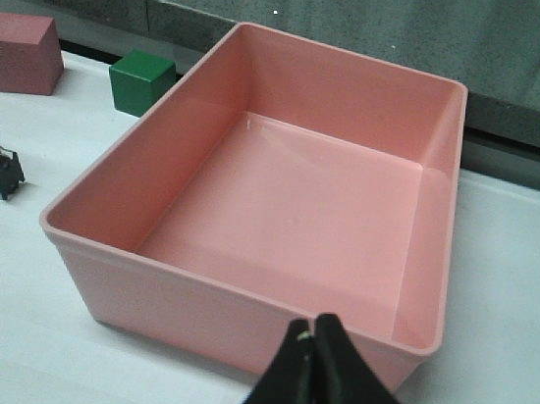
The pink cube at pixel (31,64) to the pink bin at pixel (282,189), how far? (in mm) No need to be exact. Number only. 287
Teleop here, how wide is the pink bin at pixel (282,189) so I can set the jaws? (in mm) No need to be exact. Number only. 237
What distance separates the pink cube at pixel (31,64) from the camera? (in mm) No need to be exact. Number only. 496
